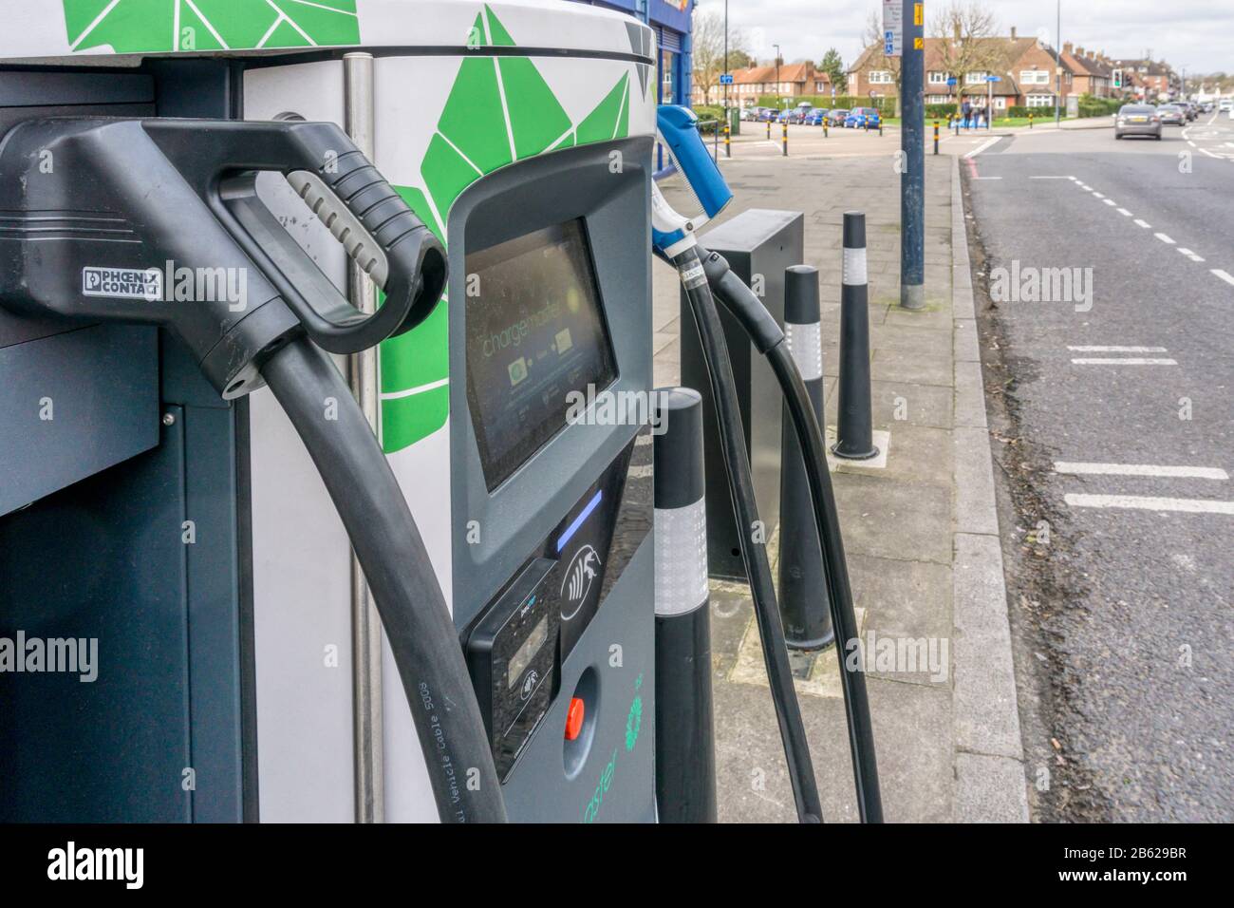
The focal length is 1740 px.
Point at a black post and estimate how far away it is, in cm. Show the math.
Position in the image: (682, 614)
Edges: (679, 388), (686, 822)
Span in pixels = √((686 − 679)² + (822 − 388)²) = 434 px
Physical span ≈ 77.1 cm
Distance from the camera = focal length × physical span ÷ span in pixels = 1740 × 77.1 ÷ 434 = 309.1 cm
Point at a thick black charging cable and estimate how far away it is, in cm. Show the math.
Position in the image: (745, 535)
Edges: (691, 249), (810, 822)
Span in pixels = √((810 − 691)² + (822 − 249)²) = 585 px
Physical span ≈ 107.4 cm
Distance from the camera = focal length × physical span ÷ span in pixels = 1740 × 107.4 ÷ 585 = 319.4 cm
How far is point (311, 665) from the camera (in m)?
2.123
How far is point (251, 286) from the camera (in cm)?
186.8
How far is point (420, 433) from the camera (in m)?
2.143
